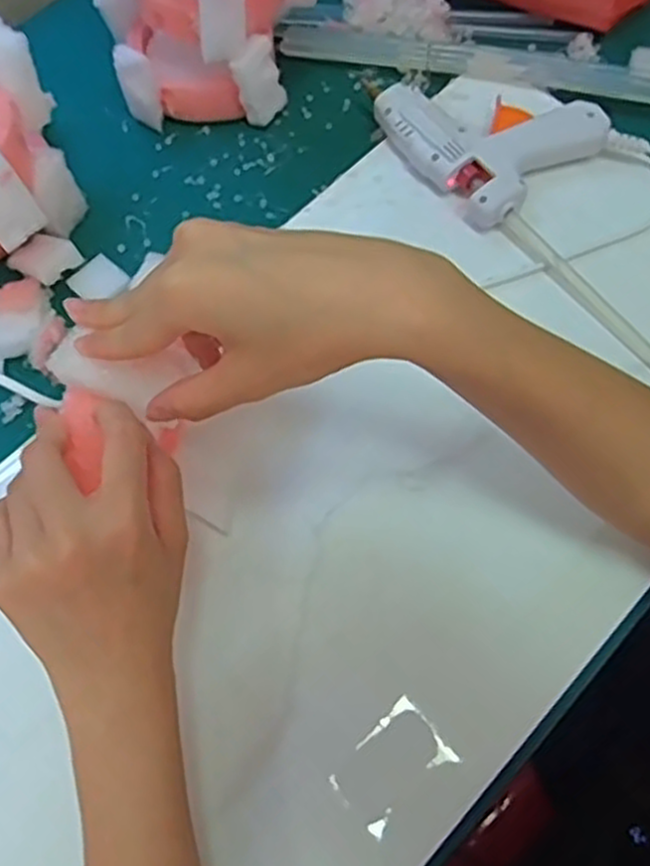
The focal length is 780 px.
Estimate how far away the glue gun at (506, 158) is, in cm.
50.4
